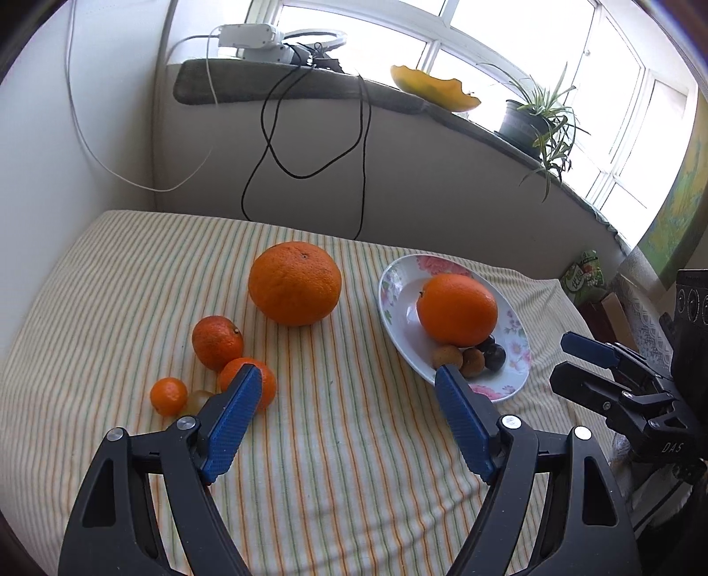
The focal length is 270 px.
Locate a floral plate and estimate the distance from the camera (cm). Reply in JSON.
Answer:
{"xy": [398, 284], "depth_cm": 25.6}

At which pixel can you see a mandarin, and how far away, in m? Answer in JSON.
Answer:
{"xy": [217, 342], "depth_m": 0.157}

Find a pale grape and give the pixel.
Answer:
(198, 398)

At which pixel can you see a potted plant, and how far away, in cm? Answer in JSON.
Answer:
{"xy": [531, 119], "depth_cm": 36.8}

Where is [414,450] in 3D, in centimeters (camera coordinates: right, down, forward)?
(4.7, 11.0, 16.6)

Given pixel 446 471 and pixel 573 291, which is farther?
pixel 573 291

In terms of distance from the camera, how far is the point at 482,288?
0.214 metres

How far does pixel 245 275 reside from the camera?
0.781ft

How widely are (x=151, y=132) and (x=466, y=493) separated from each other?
62.7 cm

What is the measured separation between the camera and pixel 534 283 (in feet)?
1.303

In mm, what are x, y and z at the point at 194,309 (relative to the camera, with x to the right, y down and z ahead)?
(-127, 12, 200)

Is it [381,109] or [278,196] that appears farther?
[278,196]

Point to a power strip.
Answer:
[248, 38]

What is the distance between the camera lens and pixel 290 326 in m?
0.217

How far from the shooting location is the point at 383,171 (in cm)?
44.6

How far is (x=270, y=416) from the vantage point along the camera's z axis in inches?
6.39

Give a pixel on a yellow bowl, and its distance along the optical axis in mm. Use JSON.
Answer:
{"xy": [436, 87], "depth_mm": 340}

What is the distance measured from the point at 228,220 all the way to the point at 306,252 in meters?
0.149

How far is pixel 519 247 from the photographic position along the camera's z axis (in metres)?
0.609

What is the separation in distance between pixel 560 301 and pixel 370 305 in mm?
391

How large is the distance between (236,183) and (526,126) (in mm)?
619

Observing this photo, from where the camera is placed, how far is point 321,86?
1.063 feet
